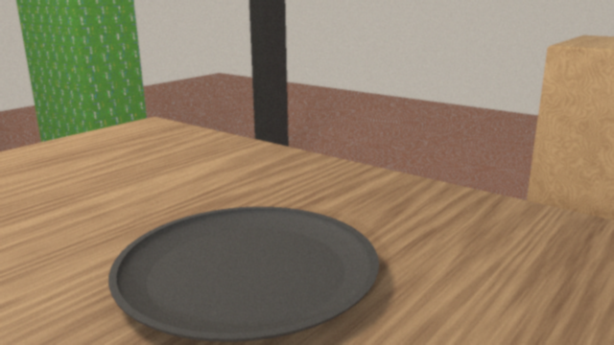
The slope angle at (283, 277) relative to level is 0°.
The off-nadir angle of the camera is 71°.
